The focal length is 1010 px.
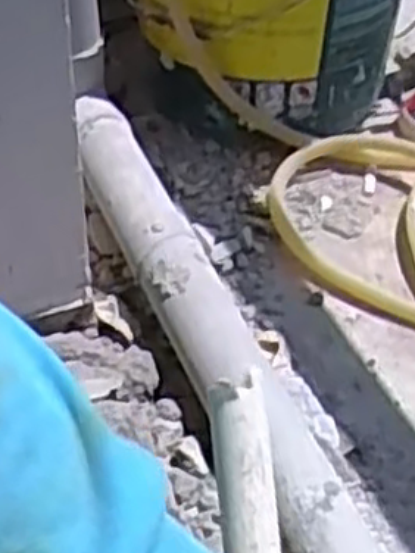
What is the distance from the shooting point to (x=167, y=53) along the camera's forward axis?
0.984 m

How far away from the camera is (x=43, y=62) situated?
64.7 centimetres

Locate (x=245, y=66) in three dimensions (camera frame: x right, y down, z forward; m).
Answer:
(0.035, -0.200, 0.961)

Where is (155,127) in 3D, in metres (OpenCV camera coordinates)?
(-0.055, -0.156, 1.050)

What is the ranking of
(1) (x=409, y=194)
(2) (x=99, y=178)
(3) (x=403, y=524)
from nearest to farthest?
1. (3) (x=403, y=524)
2. (2) (x=99, y=178)
3. (1) (x=409, y=194)

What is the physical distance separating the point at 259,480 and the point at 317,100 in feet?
2.204

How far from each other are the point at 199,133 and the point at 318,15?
6.97 inches

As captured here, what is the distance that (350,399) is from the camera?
31.98 inches

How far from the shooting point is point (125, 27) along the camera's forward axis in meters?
1.197

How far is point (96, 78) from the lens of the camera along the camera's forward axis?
0.935 meters

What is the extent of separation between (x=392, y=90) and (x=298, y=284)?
334 mm

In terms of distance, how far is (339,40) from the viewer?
95.1 centimetres

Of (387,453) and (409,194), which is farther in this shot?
(409,194)

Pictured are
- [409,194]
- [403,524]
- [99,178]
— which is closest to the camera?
[403,524]

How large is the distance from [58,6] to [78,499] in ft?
1.352

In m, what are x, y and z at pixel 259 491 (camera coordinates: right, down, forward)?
(0.018, 0.075, 0.359)

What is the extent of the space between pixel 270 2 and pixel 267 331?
0.981 ft

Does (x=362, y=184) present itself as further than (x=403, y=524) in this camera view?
Yes

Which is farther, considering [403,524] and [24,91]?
[403,524]

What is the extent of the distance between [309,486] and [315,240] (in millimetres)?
333

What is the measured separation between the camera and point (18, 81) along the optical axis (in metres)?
0.648

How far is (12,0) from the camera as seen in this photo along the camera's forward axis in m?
0.611

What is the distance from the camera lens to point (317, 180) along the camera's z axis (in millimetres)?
992
